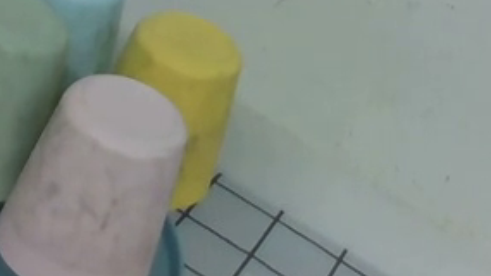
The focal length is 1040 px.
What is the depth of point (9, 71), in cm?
39.8
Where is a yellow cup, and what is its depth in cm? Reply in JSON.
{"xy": [180, 54], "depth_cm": 45.0}
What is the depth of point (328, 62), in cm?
54.0
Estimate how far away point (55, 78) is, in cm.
41.7
